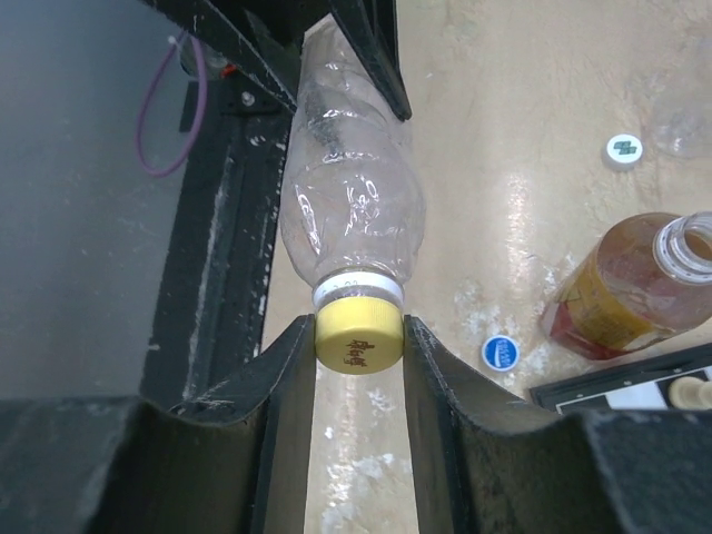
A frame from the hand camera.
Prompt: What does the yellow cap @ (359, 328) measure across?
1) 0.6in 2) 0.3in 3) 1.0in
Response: 3

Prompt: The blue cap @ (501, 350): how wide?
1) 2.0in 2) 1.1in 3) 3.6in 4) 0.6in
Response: 2

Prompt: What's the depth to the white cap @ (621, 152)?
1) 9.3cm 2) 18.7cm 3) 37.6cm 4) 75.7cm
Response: 3

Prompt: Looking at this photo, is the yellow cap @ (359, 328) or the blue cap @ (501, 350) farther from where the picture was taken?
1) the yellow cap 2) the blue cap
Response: 2

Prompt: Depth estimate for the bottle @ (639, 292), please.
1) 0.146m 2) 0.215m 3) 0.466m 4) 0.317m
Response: 2

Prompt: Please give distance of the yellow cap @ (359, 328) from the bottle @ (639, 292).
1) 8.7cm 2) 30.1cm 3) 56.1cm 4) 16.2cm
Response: 4

